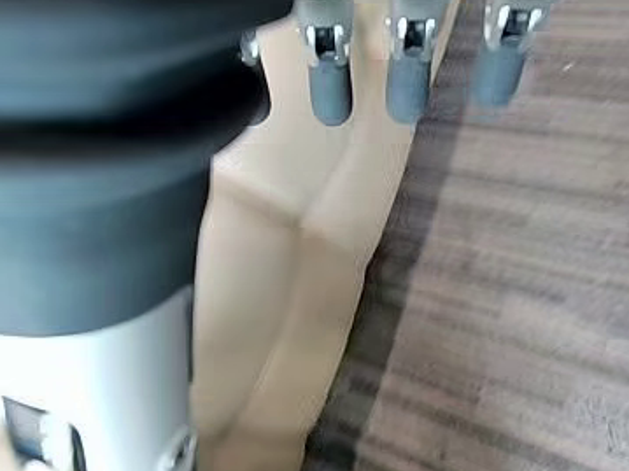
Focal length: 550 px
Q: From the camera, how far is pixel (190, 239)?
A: 2.9 in
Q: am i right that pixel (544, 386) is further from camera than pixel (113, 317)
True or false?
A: true
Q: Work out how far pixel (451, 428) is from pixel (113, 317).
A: 23.0 in
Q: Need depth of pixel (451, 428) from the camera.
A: 23.4 in
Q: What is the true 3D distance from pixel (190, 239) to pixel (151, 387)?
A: 0.9 in
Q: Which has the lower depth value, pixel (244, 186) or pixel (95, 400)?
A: pixel (95, 400)
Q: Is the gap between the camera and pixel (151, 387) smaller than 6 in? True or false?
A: true
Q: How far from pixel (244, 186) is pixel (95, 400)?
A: 12.6 in
